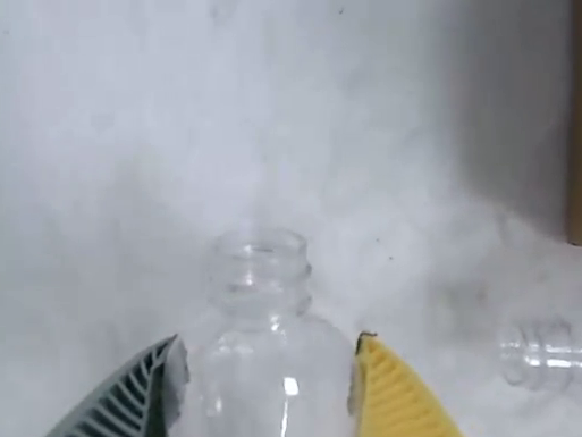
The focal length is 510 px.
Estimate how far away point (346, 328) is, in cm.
16.0
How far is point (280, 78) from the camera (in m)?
0.162
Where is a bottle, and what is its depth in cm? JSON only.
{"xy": [555, 352], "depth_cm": 15.5}
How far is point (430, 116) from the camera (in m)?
0.159
